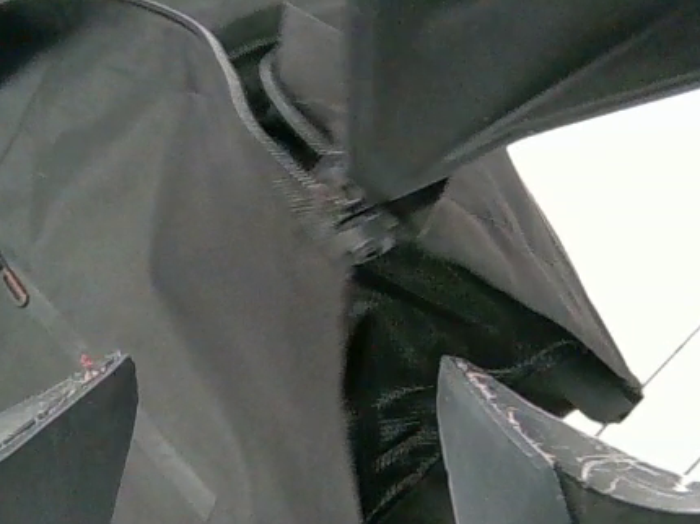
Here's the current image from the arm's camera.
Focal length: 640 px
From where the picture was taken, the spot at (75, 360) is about 13.1 in away.
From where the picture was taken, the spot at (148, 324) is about 12.6 in away.
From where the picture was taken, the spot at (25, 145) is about 13.7 in away.
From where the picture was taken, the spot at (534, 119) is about 3.7 in away.
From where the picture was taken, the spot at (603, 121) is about 14.1 in away.
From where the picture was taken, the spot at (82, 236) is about 13.4 in away.
